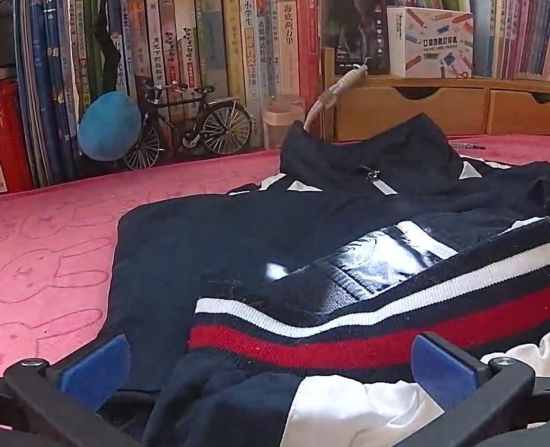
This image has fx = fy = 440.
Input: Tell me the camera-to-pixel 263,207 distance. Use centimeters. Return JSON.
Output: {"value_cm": 34}
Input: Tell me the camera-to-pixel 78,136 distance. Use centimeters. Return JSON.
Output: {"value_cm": 44}
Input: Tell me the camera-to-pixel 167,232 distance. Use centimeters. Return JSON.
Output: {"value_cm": 31}
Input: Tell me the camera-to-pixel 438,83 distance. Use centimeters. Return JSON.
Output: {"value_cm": 54}
